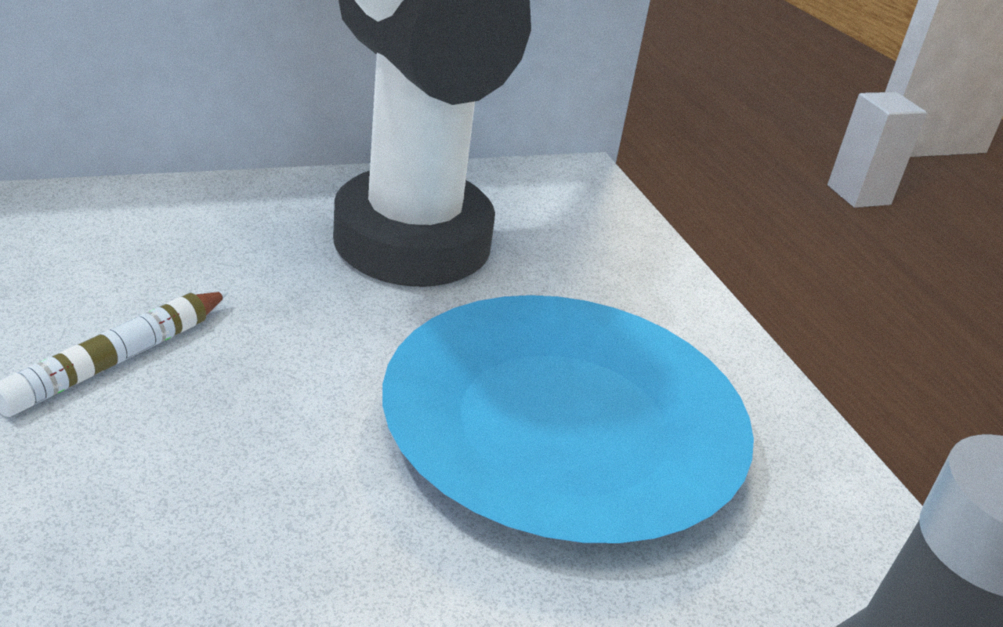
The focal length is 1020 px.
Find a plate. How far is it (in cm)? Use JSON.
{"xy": [567, 418], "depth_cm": 55.6}
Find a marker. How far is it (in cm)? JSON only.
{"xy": [103, 351], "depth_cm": 53.6}
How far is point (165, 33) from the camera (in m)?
0.670
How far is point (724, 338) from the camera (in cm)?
64.6
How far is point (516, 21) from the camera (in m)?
0.579
